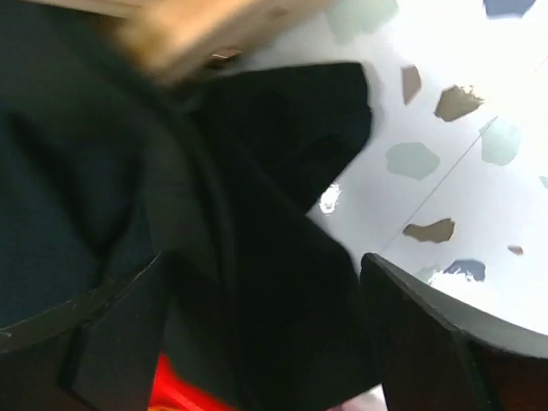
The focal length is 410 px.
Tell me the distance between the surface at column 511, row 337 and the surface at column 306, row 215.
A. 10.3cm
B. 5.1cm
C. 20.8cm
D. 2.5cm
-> A
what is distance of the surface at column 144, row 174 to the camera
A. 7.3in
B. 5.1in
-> B
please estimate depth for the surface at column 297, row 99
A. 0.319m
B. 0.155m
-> B
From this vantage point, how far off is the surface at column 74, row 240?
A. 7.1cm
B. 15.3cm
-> B
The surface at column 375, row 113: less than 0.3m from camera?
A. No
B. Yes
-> B
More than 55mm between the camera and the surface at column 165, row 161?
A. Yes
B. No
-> A
